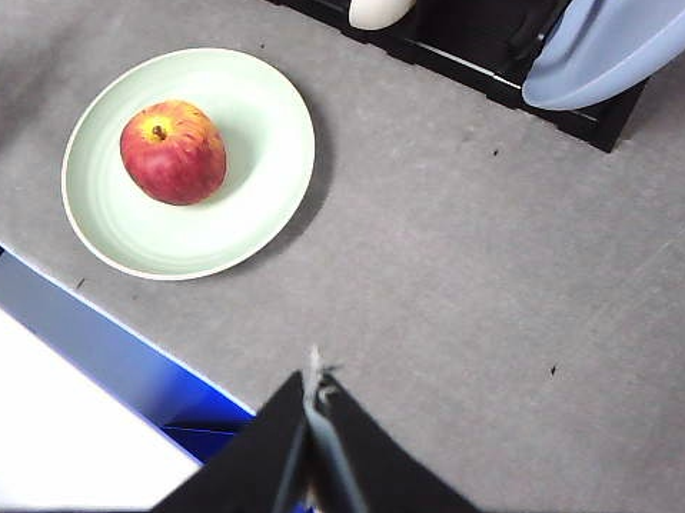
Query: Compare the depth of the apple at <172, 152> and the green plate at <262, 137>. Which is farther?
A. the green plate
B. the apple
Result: A.
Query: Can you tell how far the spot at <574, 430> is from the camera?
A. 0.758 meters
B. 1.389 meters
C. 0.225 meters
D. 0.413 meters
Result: D.
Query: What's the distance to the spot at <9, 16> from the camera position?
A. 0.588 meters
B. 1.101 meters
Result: A.
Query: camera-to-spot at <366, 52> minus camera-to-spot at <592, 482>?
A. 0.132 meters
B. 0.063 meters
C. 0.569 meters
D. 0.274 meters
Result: A.
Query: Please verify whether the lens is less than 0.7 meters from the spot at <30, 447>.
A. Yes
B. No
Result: A.
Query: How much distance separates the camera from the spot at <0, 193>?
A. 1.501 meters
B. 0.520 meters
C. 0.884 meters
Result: B.
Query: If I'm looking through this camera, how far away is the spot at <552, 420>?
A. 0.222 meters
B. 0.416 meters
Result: B.
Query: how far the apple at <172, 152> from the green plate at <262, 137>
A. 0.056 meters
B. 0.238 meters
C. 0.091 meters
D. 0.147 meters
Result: C.
